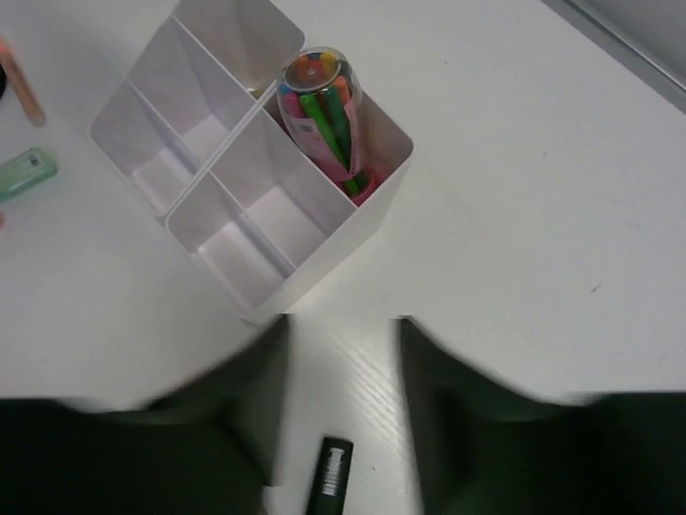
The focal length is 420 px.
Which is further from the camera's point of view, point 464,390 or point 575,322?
point 575,322

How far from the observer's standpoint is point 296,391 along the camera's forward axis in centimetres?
33.8

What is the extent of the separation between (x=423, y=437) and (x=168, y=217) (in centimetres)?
25.5

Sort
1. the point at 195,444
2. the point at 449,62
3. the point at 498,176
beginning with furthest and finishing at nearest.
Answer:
1. the point at 449,62
2. the point at 498,176
3. the point at 195,444

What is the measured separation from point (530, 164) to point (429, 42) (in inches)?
6.40

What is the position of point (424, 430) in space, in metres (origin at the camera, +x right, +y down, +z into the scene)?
(0.016, 0.036, 0.089)

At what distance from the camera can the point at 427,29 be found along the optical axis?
0.432m

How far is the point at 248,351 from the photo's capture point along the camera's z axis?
0.109m

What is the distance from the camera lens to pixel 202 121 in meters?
0.388

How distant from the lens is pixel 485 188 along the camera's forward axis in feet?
1.286

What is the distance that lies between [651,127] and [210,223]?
43.6 cm

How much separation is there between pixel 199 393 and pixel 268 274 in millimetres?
279

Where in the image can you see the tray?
(332, 245)

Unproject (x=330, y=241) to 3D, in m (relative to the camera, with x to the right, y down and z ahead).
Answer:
(-0.013, -0.013, 0.270)

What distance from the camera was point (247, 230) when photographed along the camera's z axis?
36.4 centimetres

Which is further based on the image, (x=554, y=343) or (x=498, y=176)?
(x=498, y=176)

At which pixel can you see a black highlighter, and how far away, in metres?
(330,477), 0.313 metres

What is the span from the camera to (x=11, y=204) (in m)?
0.361

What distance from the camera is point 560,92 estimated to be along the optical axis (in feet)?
1.388
